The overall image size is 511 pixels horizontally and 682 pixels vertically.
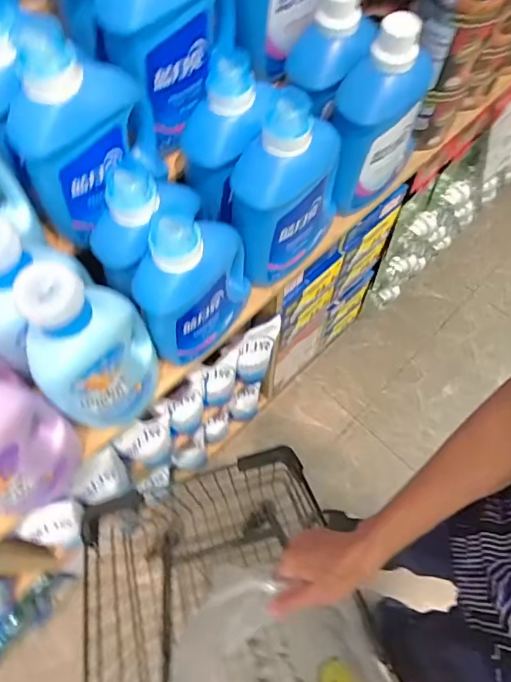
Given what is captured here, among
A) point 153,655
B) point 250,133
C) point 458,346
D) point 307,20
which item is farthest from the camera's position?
point 458,346

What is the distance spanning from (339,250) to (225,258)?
375mm

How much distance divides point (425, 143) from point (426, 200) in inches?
8.42

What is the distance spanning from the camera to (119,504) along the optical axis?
734mm

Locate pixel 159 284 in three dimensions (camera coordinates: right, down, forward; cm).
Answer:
(-12.0, -7.0, 61.7)

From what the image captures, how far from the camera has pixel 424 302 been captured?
63.02 inches

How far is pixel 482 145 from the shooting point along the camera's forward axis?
114.2 cm

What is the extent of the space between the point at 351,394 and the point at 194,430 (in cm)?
60.8

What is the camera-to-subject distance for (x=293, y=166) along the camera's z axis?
0.65 meters

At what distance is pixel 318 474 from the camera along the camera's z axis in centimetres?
136.7

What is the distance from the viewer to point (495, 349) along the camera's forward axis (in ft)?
5.12

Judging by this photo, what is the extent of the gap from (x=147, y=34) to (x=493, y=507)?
65.0cm

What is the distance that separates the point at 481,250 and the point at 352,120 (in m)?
1.11

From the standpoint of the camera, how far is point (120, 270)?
644 millimetres

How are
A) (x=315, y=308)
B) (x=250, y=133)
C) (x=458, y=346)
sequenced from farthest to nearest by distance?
(x=458, y=346) > (x=315, y=308) > (x=250, y=133)

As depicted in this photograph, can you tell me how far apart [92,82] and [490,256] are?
4.770ft

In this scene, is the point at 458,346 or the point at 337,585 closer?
the point at 337,585

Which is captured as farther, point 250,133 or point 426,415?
point 426,415

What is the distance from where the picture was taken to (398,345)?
155.6 centimetres

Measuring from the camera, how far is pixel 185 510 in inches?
43.99

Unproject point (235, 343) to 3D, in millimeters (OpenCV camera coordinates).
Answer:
(-37, 5, 895)

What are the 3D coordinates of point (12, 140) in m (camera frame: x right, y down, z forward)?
(-0.278, -0.229, 0.562)

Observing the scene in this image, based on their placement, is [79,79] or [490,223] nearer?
[79,79]
